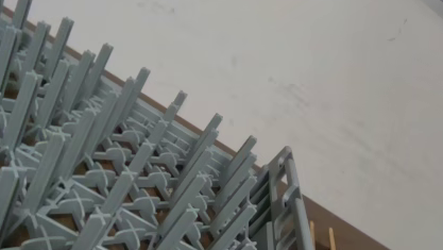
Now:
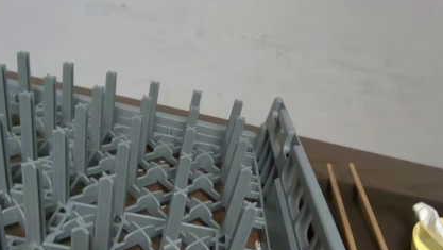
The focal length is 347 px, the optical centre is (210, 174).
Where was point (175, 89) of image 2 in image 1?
[192, 104]
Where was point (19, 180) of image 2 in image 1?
[26, 141]
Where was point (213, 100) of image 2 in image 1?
[223, 125]
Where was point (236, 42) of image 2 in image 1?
[264, 81]
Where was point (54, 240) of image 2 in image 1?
[47, 214]
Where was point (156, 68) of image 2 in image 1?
[181, 76]
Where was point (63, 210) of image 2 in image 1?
[62, 185]
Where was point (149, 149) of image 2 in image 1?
[155, 152]
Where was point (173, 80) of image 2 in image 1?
[196, 94]
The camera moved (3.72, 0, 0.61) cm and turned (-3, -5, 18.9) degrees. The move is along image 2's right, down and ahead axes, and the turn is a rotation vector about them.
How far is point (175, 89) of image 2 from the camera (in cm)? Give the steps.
Match in image 1: (192, 104)
Lens distortion: small
Without the rotation = (192, 104) rotated by (3, 5, -18.9) degrees = (197, 90)
Parallax in x = 197 − 175 = 22 px
Pixels from centre = 197 − 210 = -13 px
Depth = (focal length × move right − pixels from centre × move ahead) ÷ parallax = (347 × 3.72 − (-13) × 0.61) ÷ 22 = (1290.84 − (-7.93)) ÷ 22 = 1298.77 ÷ 22 = 59.0 cm
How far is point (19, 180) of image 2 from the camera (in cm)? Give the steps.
Match in image 1: (26, 141)
Lens distortion: small
Without the rotation = (26, 141) rotated by (3, 5, -18.9) degrees = (59, 179)
Parallax in x = 59 − 19 = 40 px
Pixels from centre = 59 − 210 = -151 px
Depth = (focal length × move right − pixels from centre × move ahead) ÷ parallax = (347 × 3.72 − (-151) × 0.61) ÷ 40 = (1290.84 − (-92.11)) ÷ 40 = 1382.95 ÷ 40 = 34.6 cm
